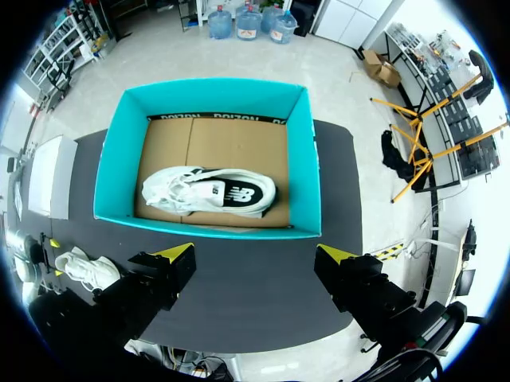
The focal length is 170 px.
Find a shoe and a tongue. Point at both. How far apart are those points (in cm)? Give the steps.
Shoe: at (181, 190), depth ~ 29.7 cm
Tongue: at (209, 190), depth ~ 29.6 cm
Offset in the image plane ~ 5.8 cm
Depth offset = 29.7 - 29.6 = 0.1 cm
Straight-line distance = sqrt(offset in the image plane**2 + depth offset**2) = sqrt(5.8**2 + 0.1**2) = 5.8 cm
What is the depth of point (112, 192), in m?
0.26
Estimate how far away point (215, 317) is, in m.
0.33
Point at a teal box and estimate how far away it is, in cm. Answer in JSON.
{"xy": [279, 103], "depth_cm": 34.5}
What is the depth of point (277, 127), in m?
0.42
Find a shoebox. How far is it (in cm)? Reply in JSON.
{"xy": [252, 125], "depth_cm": 41.8}
